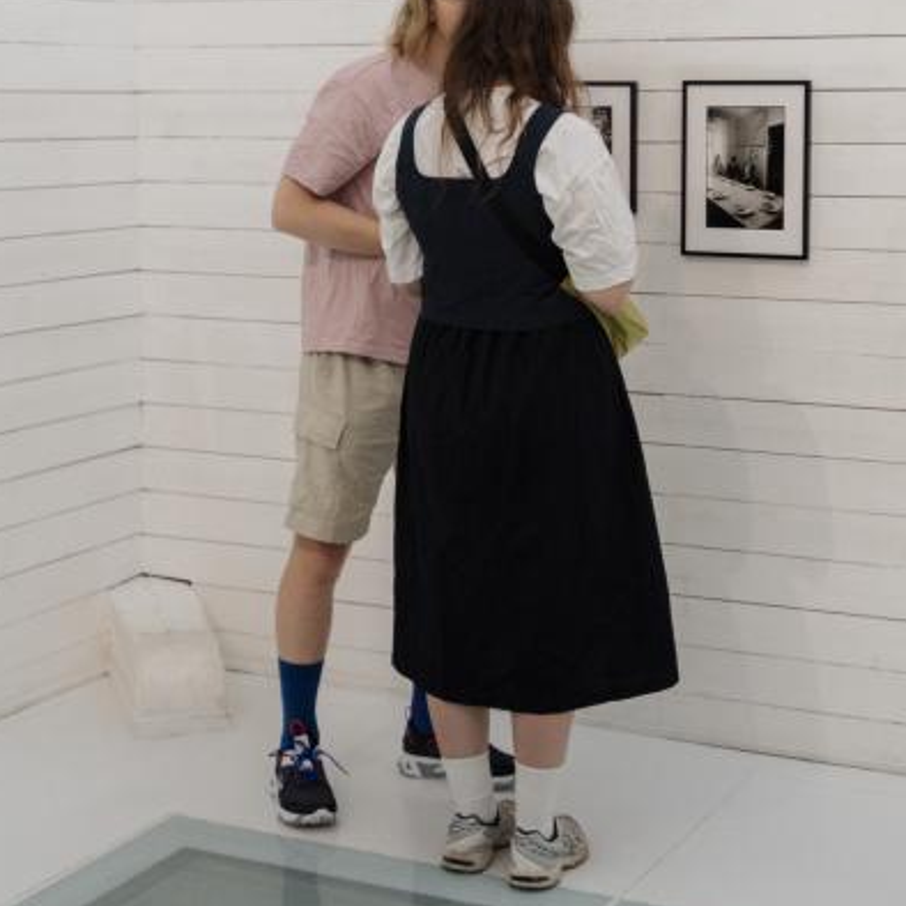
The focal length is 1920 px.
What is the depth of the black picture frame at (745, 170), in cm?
412.5
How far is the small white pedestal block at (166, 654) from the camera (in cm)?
437.5
